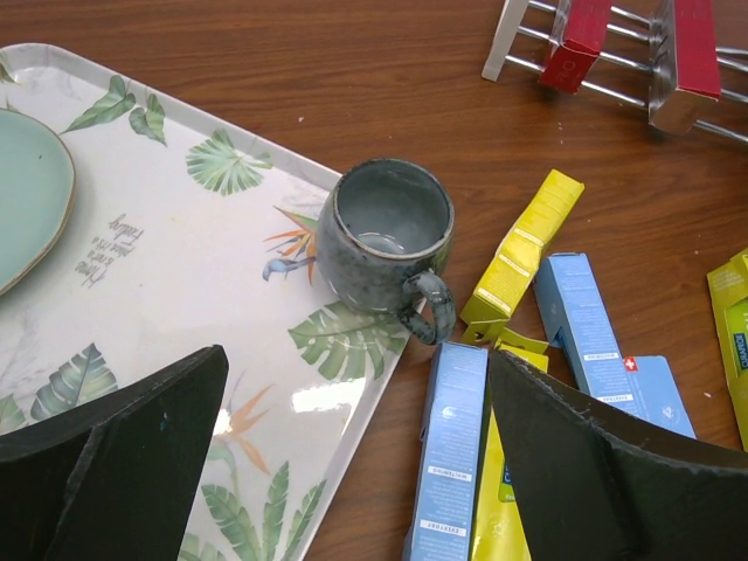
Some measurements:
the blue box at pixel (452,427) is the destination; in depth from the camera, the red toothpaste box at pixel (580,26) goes closer
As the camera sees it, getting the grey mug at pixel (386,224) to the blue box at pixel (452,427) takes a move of 1.6 inches right, 5.4 inches down and 2.9 inches back.
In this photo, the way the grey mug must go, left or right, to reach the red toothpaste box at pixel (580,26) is right.
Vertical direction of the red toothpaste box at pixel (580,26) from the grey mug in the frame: up
